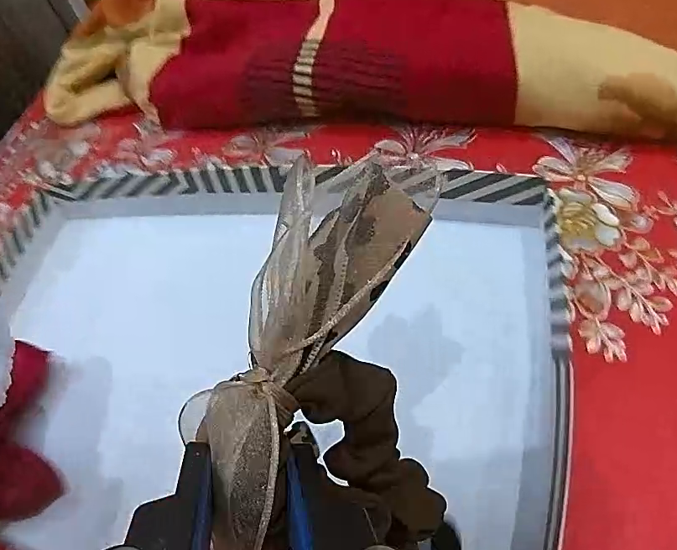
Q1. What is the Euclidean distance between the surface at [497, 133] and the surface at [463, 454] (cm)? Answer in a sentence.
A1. The segment joining the surface at [497, 133] and the surface at [463, 454] has a length of 21.6 cm.

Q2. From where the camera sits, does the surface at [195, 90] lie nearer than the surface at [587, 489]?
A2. No

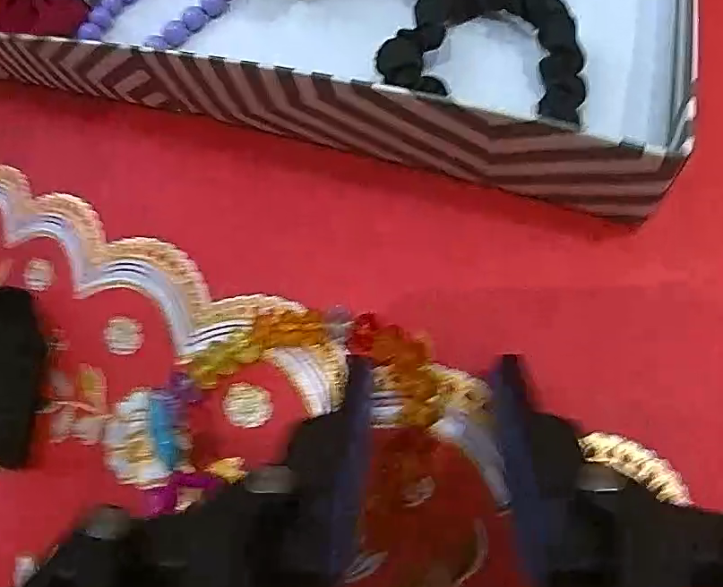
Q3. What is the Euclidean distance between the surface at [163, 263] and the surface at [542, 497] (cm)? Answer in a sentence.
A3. The segment joining the surface at [163, 263] and the surface at [542, 497] has a length of 12.2 cm.

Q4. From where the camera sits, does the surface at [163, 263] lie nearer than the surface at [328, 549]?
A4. No

